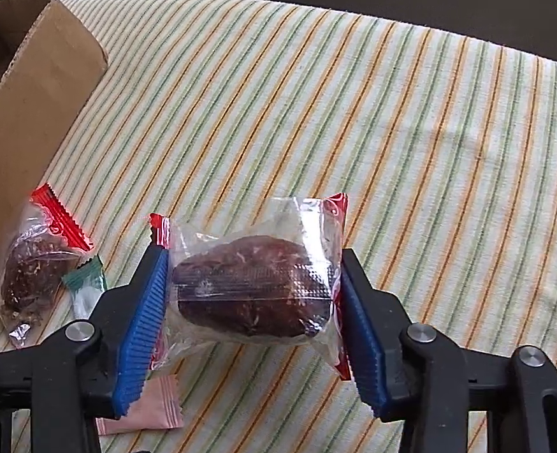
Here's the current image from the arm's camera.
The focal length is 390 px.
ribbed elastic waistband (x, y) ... Not in this picture.
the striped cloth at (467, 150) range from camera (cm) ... 14.1
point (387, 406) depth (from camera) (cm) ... 7.0
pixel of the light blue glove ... No light blue glove visible.
